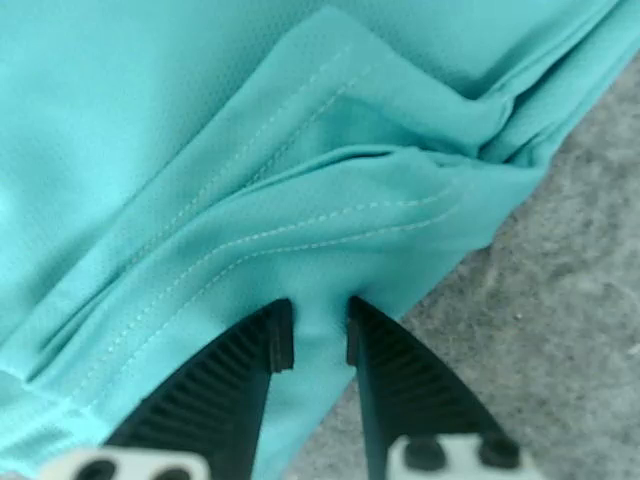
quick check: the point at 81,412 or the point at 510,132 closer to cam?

the point at 510,132

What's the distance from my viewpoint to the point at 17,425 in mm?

approx. 142mm

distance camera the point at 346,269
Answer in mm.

approx. 124mm

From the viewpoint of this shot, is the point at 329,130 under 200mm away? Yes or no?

yes

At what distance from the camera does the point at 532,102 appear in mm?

approx. 106mm

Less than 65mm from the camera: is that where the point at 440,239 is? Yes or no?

no

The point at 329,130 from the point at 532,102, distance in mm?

approx. 48mm

